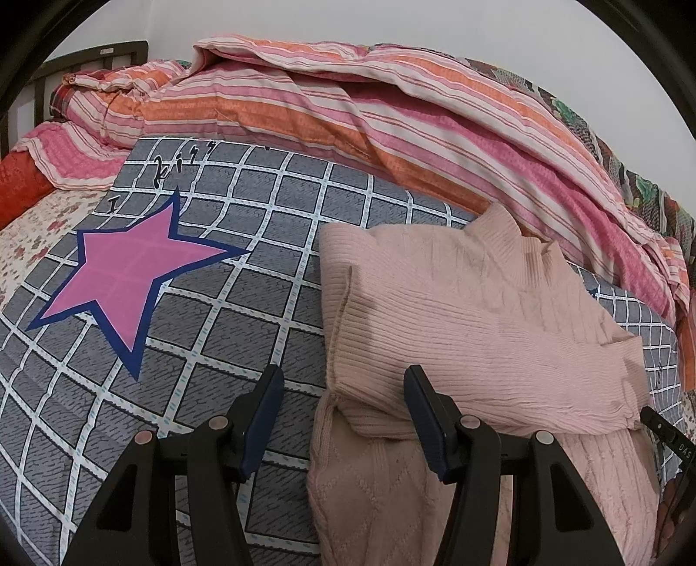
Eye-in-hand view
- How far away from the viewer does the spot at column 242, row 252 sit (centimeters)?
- 18.7 cm
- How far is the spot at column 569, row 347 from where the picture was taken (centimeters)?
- 17.5 cm
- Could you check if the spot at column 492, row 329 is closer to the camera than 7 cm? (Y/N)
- N
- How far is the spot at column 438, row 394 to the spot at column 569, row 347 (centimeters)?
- 18.6 cm
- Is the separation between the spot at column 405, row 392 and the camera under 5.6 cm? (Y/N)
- N
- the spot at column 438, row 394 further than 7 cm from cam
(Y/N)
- Y
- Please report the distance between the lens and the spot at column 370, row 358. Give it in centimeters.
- 11.8 cm
